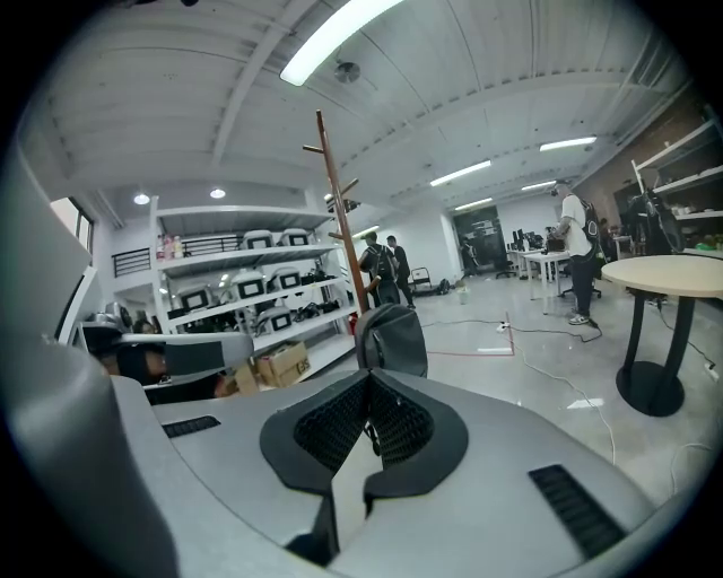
**Looking at this photo, what's the depth of pixel column 286, row 362? Tell me briefly.**
Pixel column 286, row 362 sits about 137 centimetres away.

**Looking at this photo, what's the depth of pixel column 342, row 145? Tell me briefly.**
Pixel column 342, row 145 sits about 199 centimetres away.

**Looking at this photo, what's the depth of pixel column 495, row 330? Tell me briefly.**
Pixel column 495, row 330 sits about 176 centimetres away.

**Looking at this photo, what's the depth of pixel column 334, row 335? Tell me briefly.**
Pixel column 334, row 335 sits about 251 centimetres away.

**Looking at this photo, what's the depth of pixel column 332, row 339? Tell me briefly.**
Pixel column 332, row 339 sits about 239 centimetres away.

**Looking at this photo, what's the depth of pixel column 264, row 294? Tell me briefly.**
Pixel column 264, row 294 sits about 144 centimetres away.

**Checking: how far is pixel column 242, row 256 from my camera right now? Tell me briefly.**
The camera is 127 centimetres from pixel column 242, row 256.

